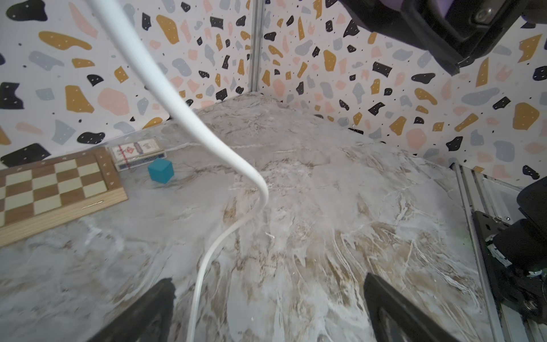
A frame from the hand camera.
Would shifting the small teal cube located at <160, 169> to the right be the way to align it with the stationary gripper?
(A) Yes
(B) No
Answer: (A) Yes
For the chessboard located at <52, 191> to end up at the small teal cube located at <160, 169>, does it shift right or left?
(A) left
(B) right
Answer: (B) right
